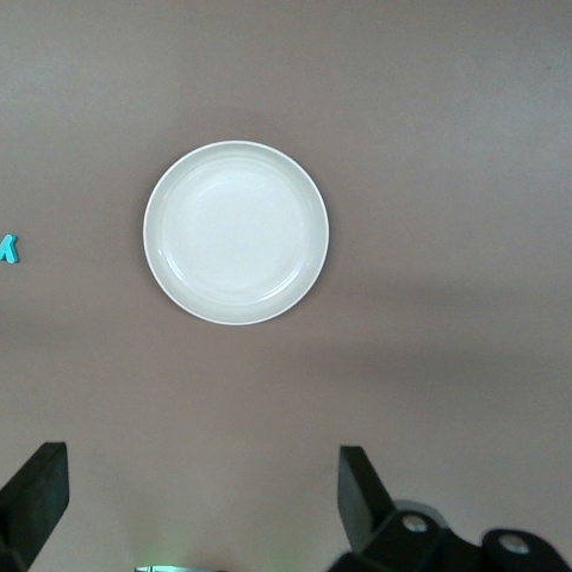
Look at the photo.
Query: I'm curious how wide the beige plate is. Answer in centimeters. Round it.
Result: 20 cm
